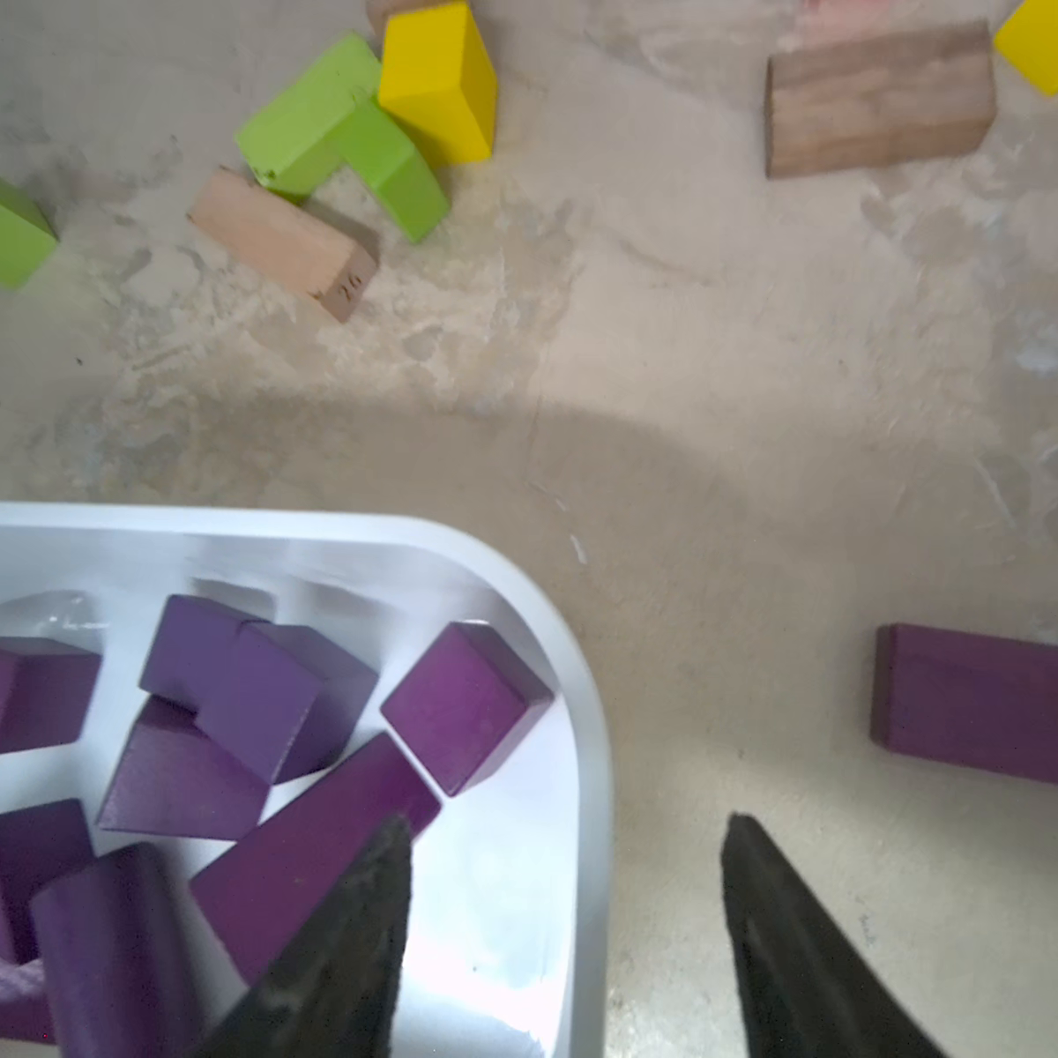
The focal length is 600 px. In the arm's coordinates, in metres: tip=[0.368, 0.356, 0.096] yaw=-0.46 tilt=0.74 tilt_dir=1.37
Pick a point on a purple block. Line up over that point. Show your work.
Purple block: pixel (1051, 714)
Going straight down, the gripper lands at: (586, 846)
Offset right in the picture ≈ 0.099 m
Offset up in the picture ≈ 0.020 m
Picture right, in the arm's axes = (cos(yaw), sin(yaw)) = (cos(-0.46), sin(-0.46)) = (0.896, -0.444)
Picture up, in the arm's axes = (-sin(yaw), cos(yaw)) = (0.444, 0.896)
Move = offset right × picture right + offset up × picture up = 0.099 × (0.896, -0.444) + 0.020 × (0.444, 0.896) = (0.098, -0.026) m
Goal = tip + move = (0.368, 0.356) + (0.098, -0.026) = (0.466, 0.330) m
Length of the move = √(0.098² + (-0.026)²) = 0.101 m
Lined up before moving (within 0.02 m)? 0.101 ≥ 0.02, so no
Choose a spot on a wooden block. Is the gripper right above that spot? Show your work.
Wooden block: pixel (881, 100)
Going straight down, the gripper lands at: (586, 846)
Offset right in the picture ≈ 0.079 m
Offset up in the picture ≈ 0.179 m
Picture right, in the arm's axes = (cos(yaw), sin(yaw)) = (cos(-0.46), sin(-0.46)) = (0.896, -0.444)
Picture up, in the arm's axes = (-sin(yaw), cos(yaw)) = (0.444, 0.896)
Move = offset right × picture right + offset up × picture up = 0.079 × (0.896, -0.444) + 0.179 × (0.444, 0.896) = (0.150, 0.125) m
Goal = tip + move = (0.368, 0.356) + (0.150, 0.125) = (0.518, 0.481) m
Length of the move = √(0.150² + 0.125²) = 0.195 m
Lined up (within 0.02 m)? 0.195 ≥ 0.02, so no
